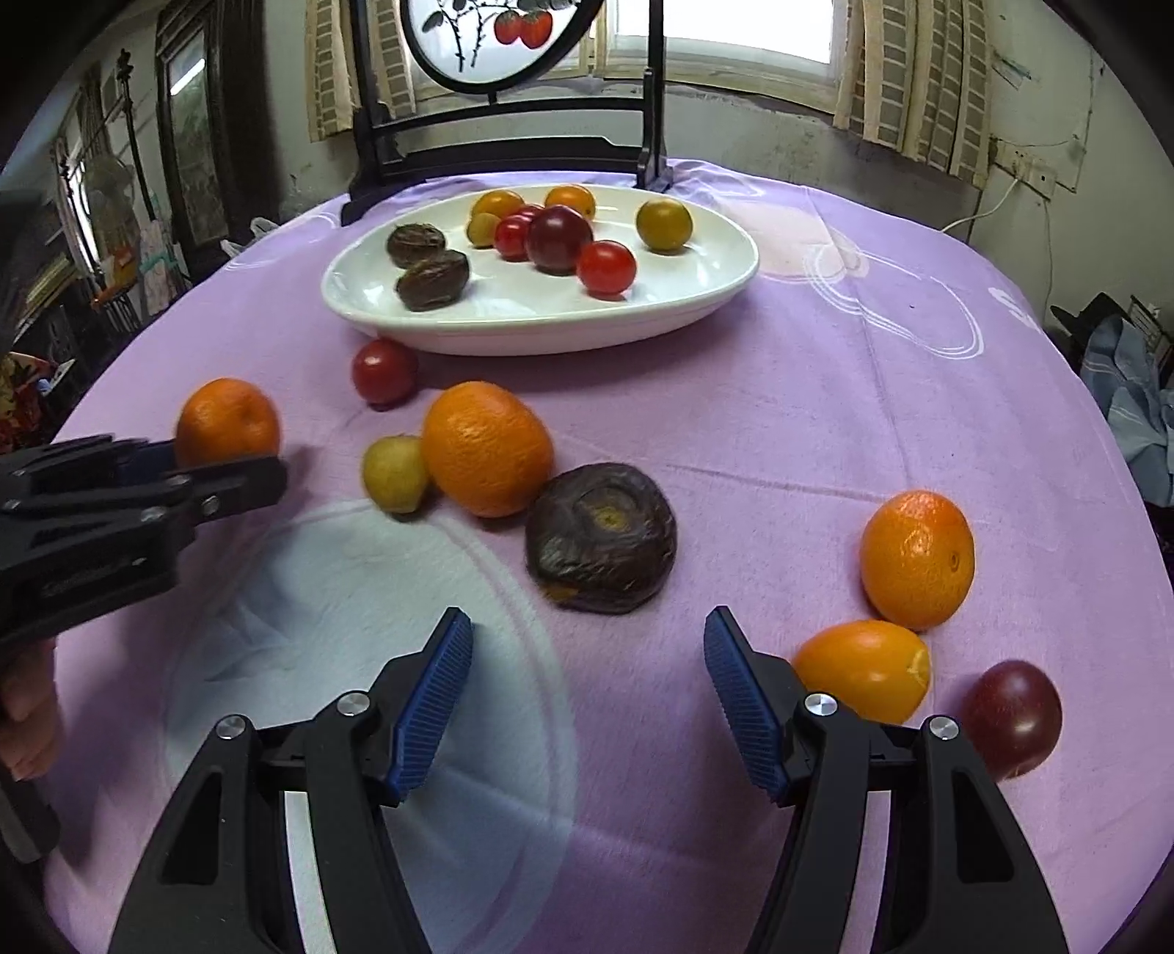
Prompt: depth check: moving the dark brown fruit at (409, 243) to the orange tomato at (870, 664), does it go closer to the camera or farther from it? Return JSON.
Response: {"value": "closer"}

Prompt: Direction check: does moving the orange tomato at (870, 664) to the wrinkled dark fruit at (601, 528) mean going left or right in the image? Return JSON.
Response: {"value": "left"}

Prompt: Against the white oval plate at (519, 306), is the wrinkled dark fruit at (601, 528) nearer to or farther from the camera? Reply closer or farther. Return JSON.
Response: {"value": "closer"}

Prompt: Starting from the orange tomato at (870, 664), which way in the image do you go to reach the dark brown fruit at (409, 243): up or down? Return JSON.
Response: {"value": "up"}

Prompt: To get the orange tomato at (870, 664) over to the dark brown fruit at (409, 243), would it have to go right or left in the image? Return JSON.
Response: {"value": "left"}

Prompt: In the image, going from the wrinkled dark fruit at (601, 528) to the white oval plate at (519, 306), is the direction up or down? Return JSON.
Response: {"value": "up"}

Prompt: Which direction, right or left, gets the white oval plate at (519, 306) over to the orange tomato at (870, 664)? Return JSON.
Response: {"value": "right"}

